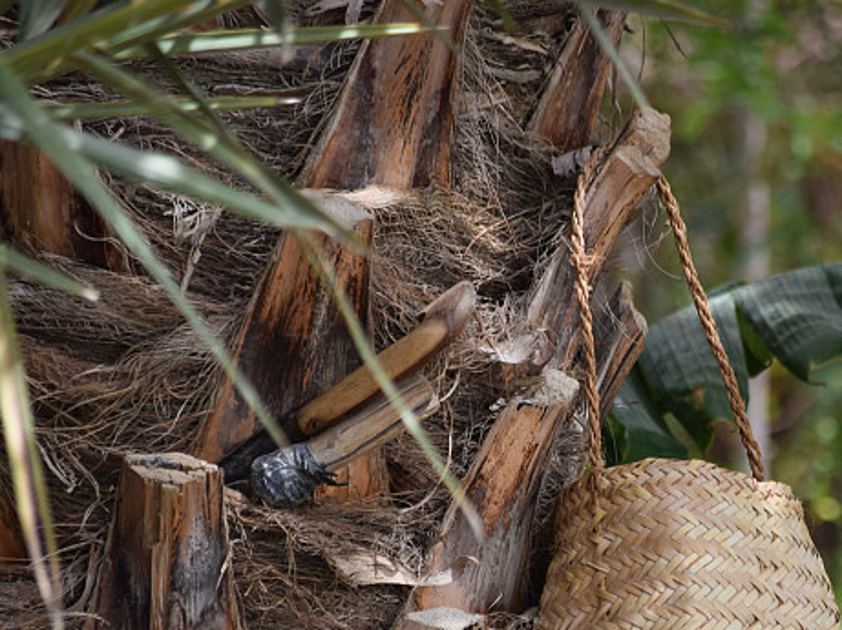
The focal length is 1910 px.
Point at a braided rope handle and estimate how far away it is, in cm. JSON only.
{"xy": [700, 311], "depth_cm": 142.9}
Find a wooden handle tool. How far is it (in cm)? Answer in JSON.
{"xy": [364, 380], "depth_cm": 126.4}
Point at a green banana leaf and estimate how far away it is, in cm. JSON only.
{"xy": [795, 344], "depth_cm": 181.5}
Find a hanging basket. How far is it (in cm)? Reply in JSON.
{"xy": [685, 594], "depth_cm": 130.4}
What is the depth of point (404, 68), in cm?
133.0
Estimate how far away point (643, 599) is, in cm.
130.4
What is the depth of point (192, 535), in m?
1.218
